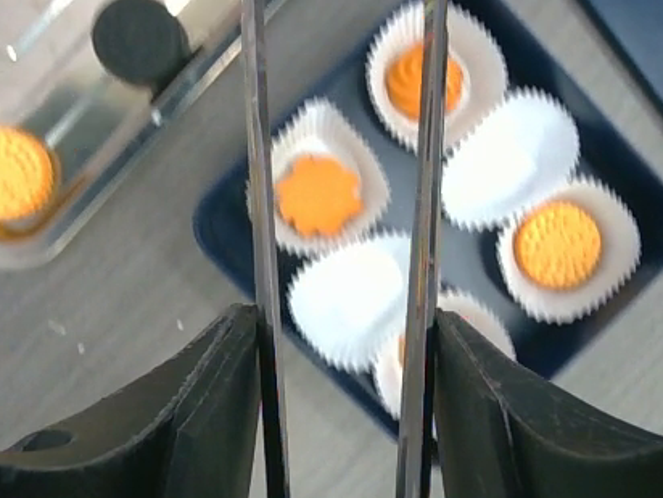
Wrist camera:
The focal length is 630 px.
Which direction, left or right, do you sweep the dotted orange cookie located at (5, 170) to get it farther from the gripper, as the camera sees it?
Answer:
Left.
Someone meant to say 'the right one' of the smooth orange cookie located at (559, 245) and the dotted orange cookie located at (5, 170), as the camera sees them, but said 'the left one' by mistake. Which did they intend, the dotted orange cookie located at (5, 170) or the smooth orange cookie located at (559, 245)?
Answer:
The smooth orange cookie.
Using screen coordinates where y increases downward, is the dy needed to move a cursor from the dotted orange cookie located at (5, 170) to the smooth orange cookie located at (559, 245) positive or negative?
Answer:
Positive.
